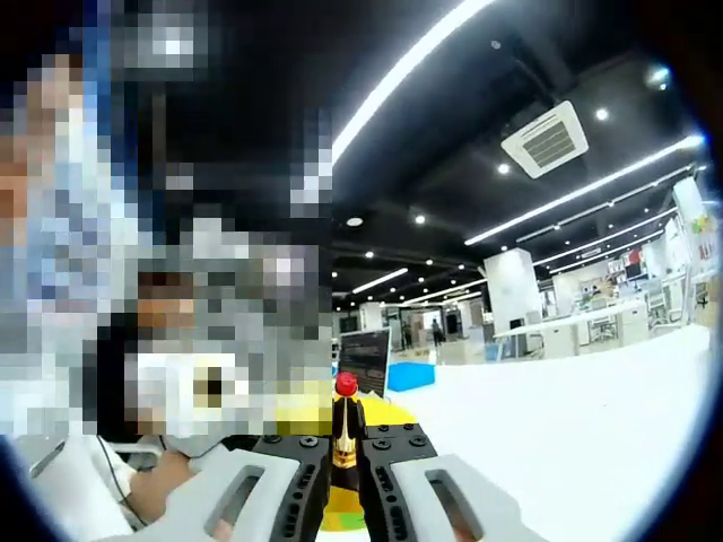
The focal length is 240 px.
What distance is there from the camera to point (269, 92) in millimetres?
1383
